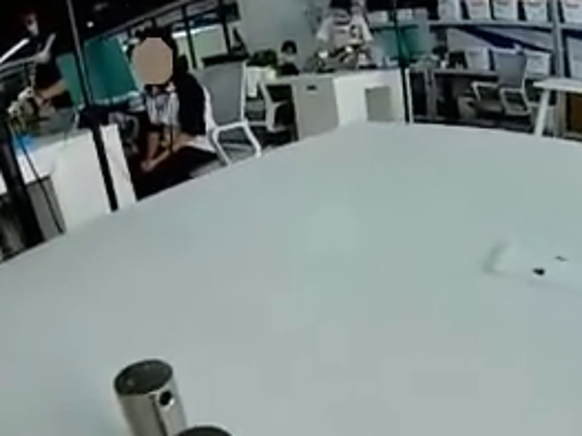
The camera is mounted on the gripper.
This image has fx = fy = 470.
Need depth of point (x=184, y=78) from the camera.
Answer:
The depth is 235.1 centimeters.
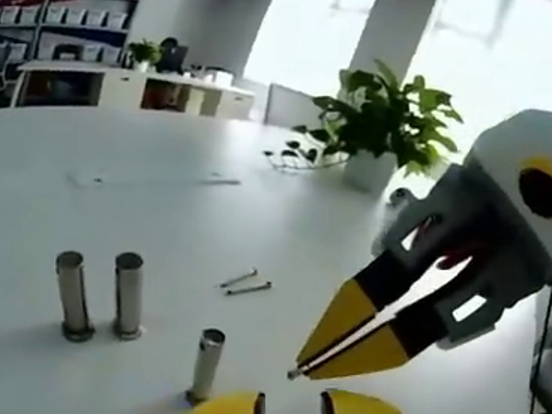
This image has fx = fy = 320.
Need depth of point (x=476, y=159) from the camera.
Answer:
The depth is 12.7 centimeters.
